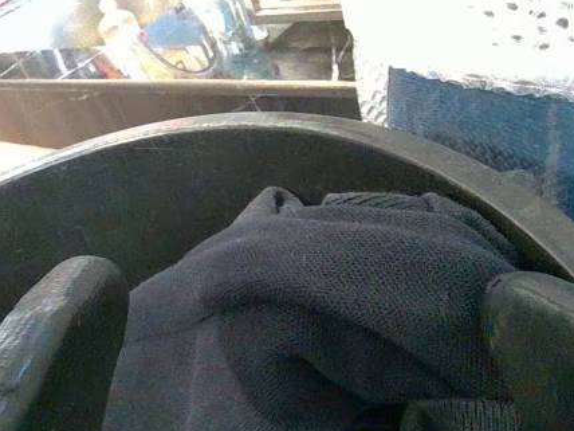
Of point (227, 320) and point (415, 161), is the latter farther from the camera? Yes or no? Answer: Yes.
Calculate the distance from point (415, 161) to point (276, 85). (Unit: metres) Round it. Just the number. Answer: 0.30
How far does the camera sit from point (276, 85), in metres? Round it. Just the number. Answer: 0.44
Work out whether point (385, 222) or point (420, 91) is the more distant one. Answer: point (420, 91)
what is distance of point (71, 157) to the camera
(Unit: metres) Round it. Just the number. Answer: 0.23
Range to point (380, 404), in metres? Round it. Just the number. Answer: 0.12
